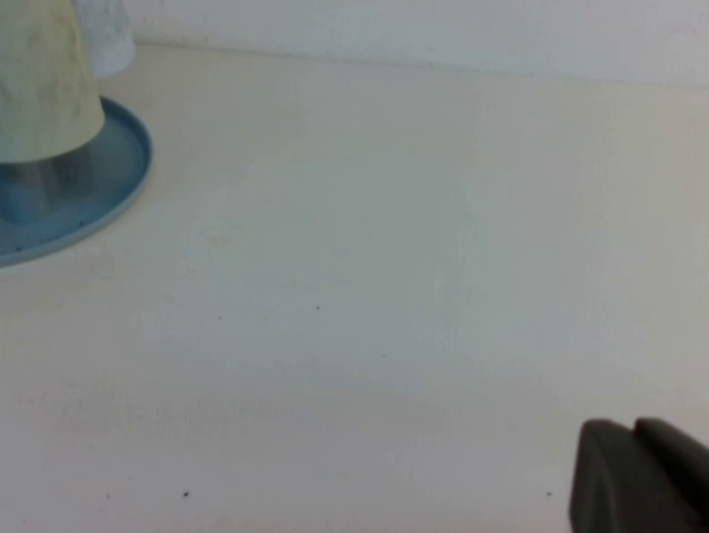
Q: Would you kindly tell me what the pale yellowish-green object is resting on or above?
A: A blue dish or plate
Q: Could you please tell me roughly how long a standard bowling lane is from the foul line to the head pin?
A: It is about 18.3 metres, or 60 feet, long.
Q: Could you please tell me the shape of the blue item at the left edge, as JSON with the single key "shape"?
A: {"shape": "round"}
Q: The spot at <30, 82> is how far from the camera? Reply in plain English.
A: From where the picture was taken, the spot at <30, 82> is about 30.8 centimetres away.
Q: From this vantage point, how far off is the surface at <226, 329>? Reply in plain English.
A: In camera coordinates, the surface at <226, 329> has a depth of 33.1 centimetres.
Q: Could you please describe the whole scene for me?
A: A mostly bare, pale surface fills the view, with a few small dark specks scattered over it and a white wall or panel along the back. At the upper left, a pale yellowish-green object sits on or above a blue dish, with a whitish object just behind it. Dark gripper fingers show at the lower right corner.
